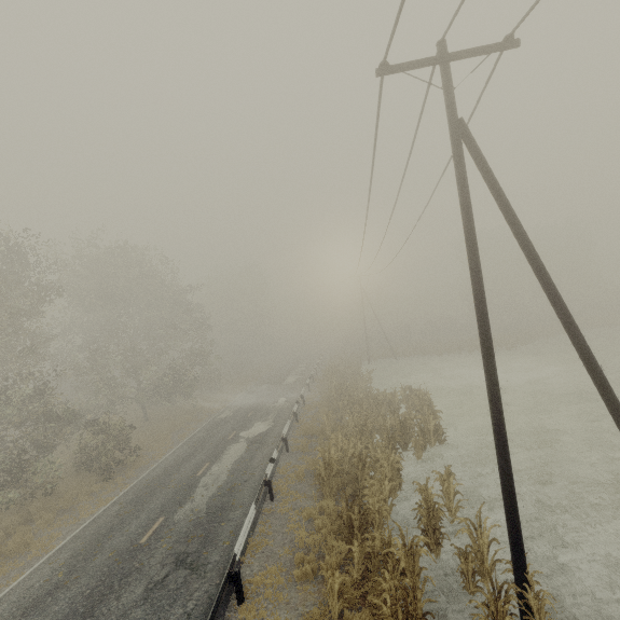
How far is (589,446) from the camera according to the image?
14398 mm

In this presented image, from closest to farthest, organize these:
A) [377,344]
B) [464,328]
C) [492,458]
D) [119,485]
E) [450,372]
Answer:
[492,458], [119,485], [450,372], [464,328], [377,344]

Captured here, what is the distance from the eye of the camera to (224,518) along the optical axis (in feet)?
41.4

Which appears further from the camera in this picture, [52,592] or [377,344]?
[377,344]

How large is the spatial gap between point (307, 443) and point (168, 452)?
10.1 m

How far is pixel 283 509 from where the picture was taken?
12666mm

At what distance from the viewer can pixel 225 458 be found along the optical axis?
60.9ft

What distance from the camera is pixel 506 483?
710 cm

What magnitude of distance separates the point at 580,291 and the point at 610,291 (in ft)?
11.8

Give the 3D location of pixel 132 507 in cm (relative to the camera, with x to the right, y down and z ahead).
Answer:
(-761, 850, 1480)

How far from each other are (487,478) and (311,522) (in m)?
7.17

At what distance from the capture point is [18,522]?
15.7 m

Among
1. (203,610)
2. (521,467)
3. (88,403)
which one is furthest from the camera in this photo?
(88,403)

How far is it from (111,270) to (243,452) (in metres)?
19.8

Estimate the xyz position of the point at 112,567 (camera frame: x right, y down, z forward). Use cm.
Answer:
(-614, 806, 1074)

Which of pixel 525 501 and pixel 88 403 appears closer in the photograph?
pixel 525 501

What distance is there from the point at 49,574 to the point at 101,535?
190 cm

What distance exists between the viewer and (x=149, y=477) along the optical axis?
18084 mm

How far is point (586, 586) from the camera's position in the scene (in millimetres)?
7791

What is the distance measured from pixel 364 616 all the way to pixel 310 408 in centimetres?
1971

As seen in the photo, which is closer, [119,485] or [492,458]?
[492,458]

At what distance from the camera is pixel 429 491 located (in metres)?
10.6
